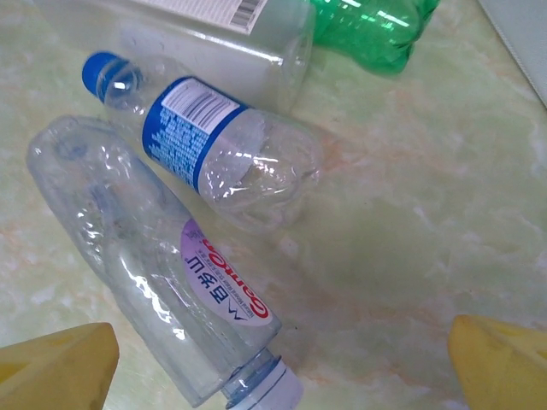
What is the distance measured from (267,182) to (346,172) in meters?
0.08

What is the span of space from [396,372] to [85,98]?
0.27 m

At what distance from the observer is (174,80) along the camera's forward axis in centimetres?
17.6

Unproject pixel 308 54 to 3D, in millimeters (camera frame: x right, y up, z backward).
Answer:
(22, 103, -225)

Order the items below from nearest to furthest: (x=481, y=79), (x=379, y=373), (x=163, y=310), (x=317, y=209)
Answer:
(x=163, y=310), (x=379, y=373), (x=317, y=209), (x=481, y=79)

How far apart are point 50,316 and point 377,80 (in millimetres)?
261

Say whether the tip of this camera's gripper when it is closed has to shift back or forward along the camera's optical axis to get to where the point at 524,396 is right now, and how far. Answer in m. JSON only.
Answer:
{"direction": "back", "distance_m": 0.027}

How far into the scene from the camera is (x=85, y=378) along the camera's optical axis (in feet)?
0.26

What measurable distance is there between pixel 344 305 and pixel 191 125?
5.12 inches

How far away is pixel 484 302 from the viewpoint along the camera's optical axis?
0.638ft

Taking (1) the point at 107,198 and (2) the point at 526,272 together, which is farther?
(2) the point at 526,272

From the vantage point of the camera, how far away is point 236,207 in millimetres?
159

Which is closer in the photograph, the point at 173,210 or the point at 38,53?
the point at 173,210

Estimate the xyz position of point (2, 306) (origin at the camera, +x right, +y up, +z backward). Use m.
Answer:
(-0.157, -0.058, -0.189)

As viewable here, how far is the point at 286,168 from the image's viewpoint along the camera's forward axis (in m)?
0.16

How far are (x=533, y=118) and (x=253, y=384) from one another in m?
0.26

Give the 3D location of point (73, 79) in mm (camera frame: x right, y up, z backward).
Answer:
(-147, 92, -239)

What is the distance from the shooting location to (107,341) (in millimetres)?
90

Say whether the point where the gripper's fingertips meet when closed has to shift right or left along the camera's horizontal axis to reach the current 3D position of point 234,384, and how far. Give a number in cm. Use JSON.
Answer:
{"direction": "left", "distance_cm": 2.0}

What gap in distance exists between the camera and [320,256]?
202 millimetres

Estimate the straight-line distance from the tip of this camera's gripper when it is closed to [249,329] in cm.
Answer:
5.4

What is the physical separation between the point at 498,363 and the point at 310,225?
139 mm

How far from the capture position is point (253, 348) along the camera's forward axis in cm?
14.1

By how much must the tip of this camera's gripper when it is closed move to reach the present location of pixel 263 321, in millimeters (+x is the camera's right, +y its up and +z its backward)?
(-7, -15, -54)

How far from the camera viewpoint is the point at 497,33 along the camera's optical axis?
0.26 metres

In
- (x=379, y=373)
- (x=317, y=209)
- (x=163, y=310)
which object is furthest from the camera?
(x=317, y=209)
